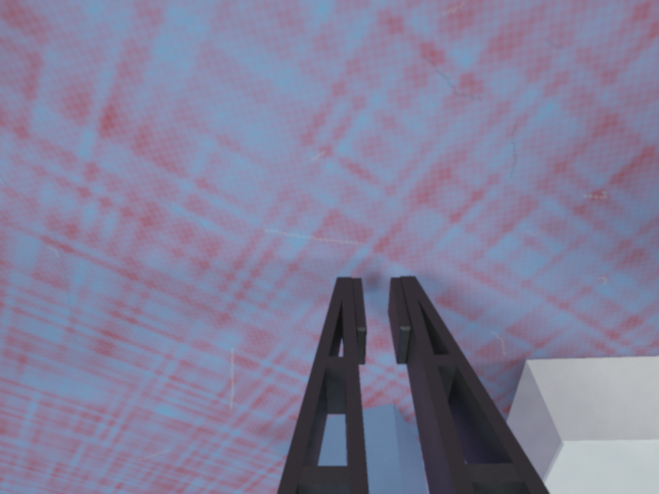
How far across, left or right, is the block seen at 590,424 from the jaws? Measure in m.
Around 0.06 meters right.
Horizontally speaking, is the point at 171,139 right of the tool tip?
No
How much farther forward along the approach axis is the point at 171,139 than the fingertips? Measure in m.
Close to 0.01 meters.
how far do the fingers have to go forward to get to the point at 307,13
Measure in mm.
About 7 millimeters along the axis.
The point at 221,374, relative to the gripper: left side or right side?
The point at 221,374? left.
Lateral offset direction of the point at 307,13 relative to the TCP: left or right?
Left, I think.
